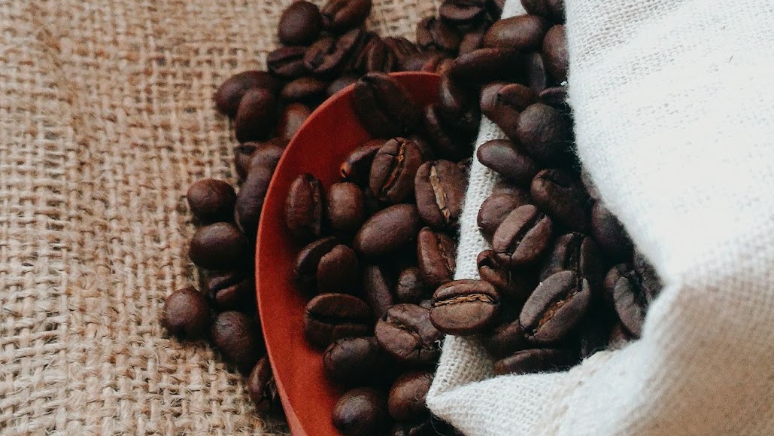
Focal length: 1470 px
1. Length of the straight line joining the coffee bean at (x=555, y=309) and the roasted coffee bean at (x=535, y=361)?
0.8 cm
2. What distance is the coffee bean at (x=555, y=309) from the camera at?
20.4 cm
3. Say which is more distant from the camera: the surface at (x=77, y=163) or the roasted coffee bean at (x=535, y=361).
the surface at (x=77, y=163)
4. Which one is closer up, the surface at (x=96, y=63) or the surface at (x=72, y=336)?
the surface at (x=72, y=336)
5. Let me know the depth of the surface at (x=507, y=285).
20.9 cm
6. I'm wondering how far the surface at (x=77, y=163) is from the surface at (x=507, y=285).
8.1 cm
7. Tell me the distance between the surface at (x=96, y=63) and the surface at (x=72, y=336).
5.8 cm
